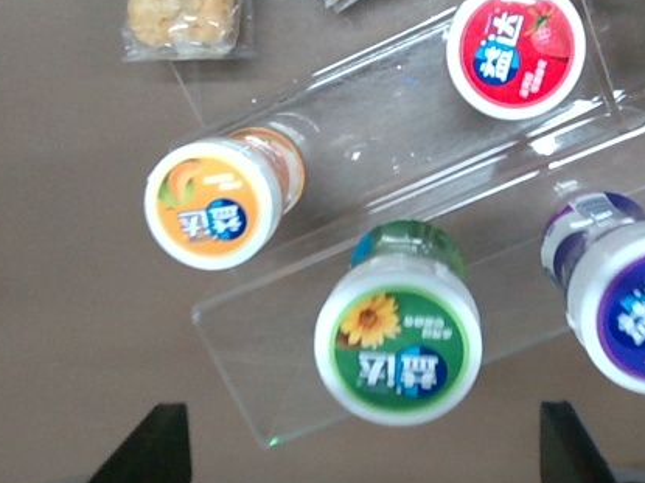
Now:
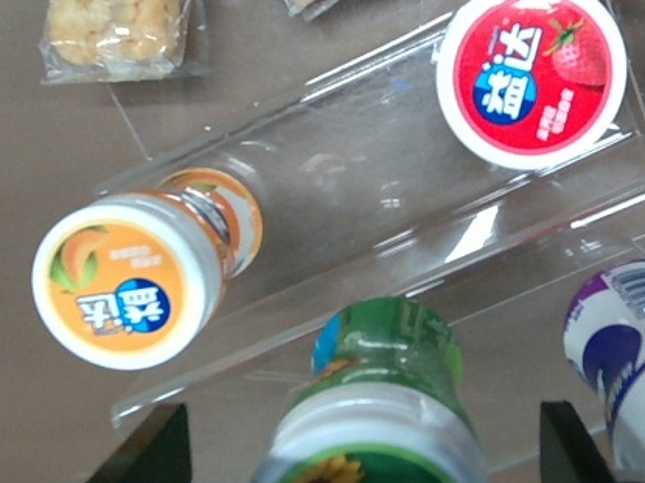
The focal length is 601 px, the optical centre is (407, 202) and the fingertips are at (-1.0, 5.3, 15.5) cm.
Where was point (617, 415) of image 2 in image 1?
[569, 282]
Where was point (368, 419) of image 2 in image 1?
[399, 273]
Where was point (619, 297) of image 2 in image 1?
[578, 214]
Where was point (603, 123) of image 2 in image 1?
[568, 85]
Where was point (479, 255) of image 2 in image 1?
[476, 191]
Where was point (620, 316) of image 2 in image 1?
[578, 225]
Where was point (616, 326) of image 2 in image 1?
[574, 233]
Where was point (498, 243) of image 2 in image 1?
[490, 181]
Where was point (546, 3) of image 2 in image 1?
out of view
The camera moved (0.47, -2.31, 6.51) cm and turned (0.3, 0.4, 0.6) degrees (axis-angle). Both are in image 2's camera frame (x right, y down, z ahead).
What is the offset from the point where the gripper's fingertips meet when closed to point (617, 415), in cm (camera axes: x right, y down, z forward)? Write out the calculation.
In image 1: (569, 282)
Lens distortion: small
With the camera's turn undone = (569, 282) rotated by (-0.3, -0.4, -0.6) degrees = (565, 283)
Disparity in y = 283 − 415 = -132 px
Pixels from centre = 283 − 202 = 81 px
Depth = (focal length × move down − pixels from centre × move ahead) / disparity = (601 × (-2.31) − 81 × 6.51) / (-132) = (-1388.31 − 527.31) / (-132) = -1915.62 / (-132) = 14.5 cm
Right of the camera = (x − centre x) × depth / focal length = (617 − 407) × 14.5 / 601 = 5.1 cm
Down from the camera = (y − centre y) × depth / focal length = (415 − 202) × 14.5 / 601 = 5.1 cm
From the fingertips = (right, down, depth) − fingertips = (5.1, 5.1, 14.5) − (-1.0, 5.3, 15.5) = (6.1, -0.2, -1.0) cm
Would closing now pinch that exact spot? no
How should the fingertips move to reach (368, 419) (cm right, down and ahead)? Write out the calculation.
In image 1: (399, 273)
Lens distortion: small
With the camera's turn undone = (399, 273) rotated by (-0.3, -0.4, -0.6) degrees = (396, 276)
Disparity in y = 276 − 419 = -143 px
Pixels from centre = 276 − 202 = 74 px
Depth = (focal length × move down − pixels from centre × move ahead) / disparity = (601 × (-2.31) − 74 × 6.51) / (-143) = (-1388.31 − 481.74) / (-143) = -1870.05 / (-143) = 13.1 cm
Right of the camera = (x − centre x) × depth / focal length = (368 − 407) × 13.1 / 601 = -0.9 cm
Down from the camera = (y − centre y) × depth / focal length = (419 − 202) × 13.1 / 601 = 4.7 cm
From the fingertips = (right, down, depth) − fingertips = (-0.9, 4.7, 13.1) − (-1.0, 5.3, 15.5) = (0.1, -0.6, -2.4) cm
Would closing now pinch that exact spot? yes
